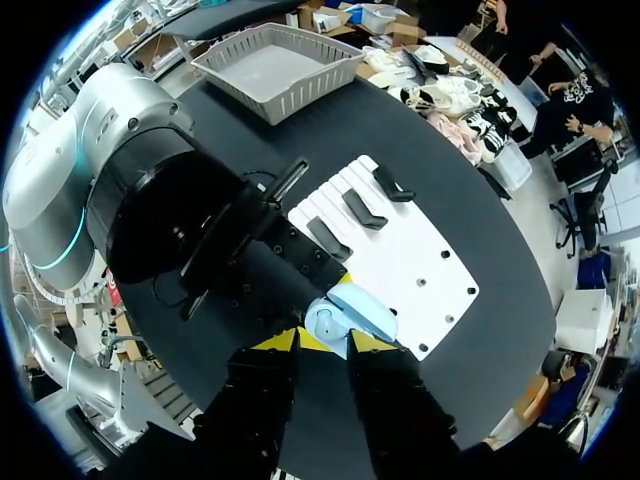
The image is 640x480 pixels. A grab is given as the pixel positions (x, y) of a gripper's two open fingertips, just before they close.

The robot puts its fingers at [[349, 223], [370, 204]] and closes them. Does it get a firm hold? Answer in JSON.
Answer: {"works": true}

